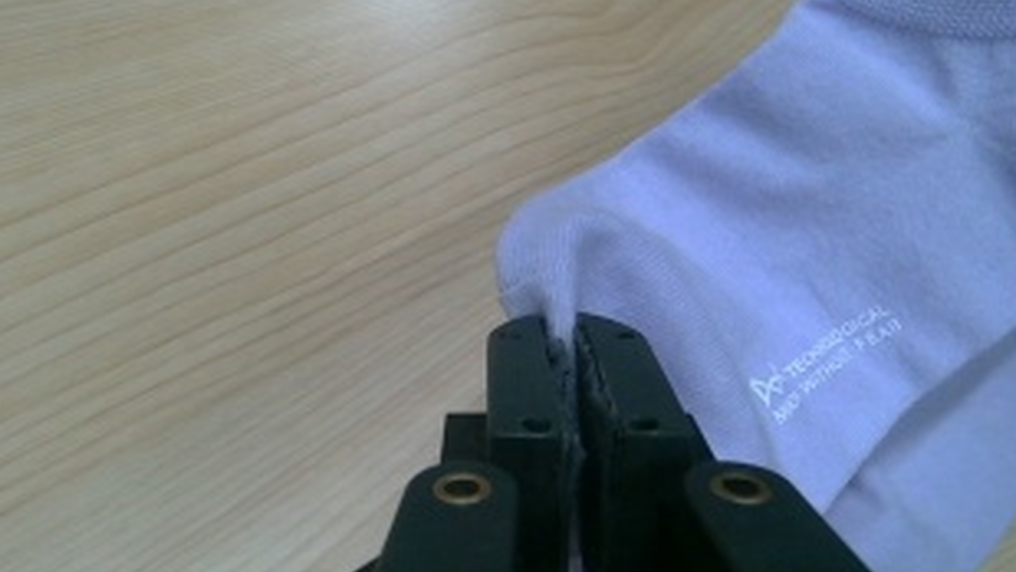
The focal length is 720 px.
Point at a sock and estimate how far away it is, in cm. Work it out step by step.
Location: (846, 218)
Edges: (747, 59), (991, 339)
Size in pixels = √((991 - 747)² + (339 - 59)²) = 371 px
Physical size ≈ 7.8 cm
Distance from the camera = focal length × physical size / size in pixels = 720 × 7.8 / 371 = 15.1 cm
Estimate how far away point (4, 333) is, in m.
0.173
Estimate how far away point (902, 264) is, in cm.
14.9
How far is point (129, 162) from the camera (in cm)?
20.2
